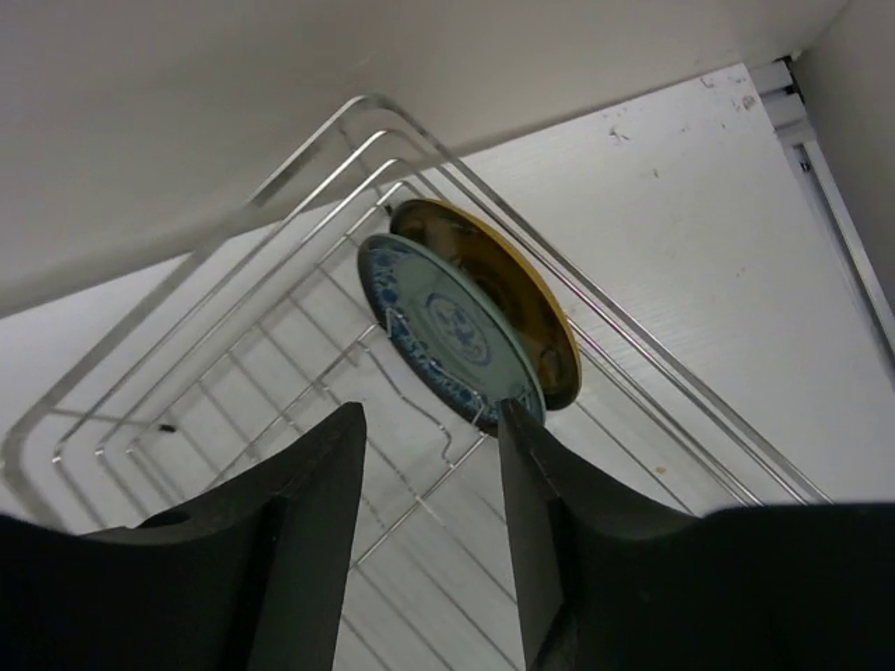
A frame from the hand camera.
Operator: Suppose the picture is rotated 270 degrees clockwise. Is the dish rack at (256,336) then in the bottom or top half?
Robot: Bottom
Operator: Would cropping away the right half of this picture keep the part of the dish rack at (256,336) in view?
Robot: Yes
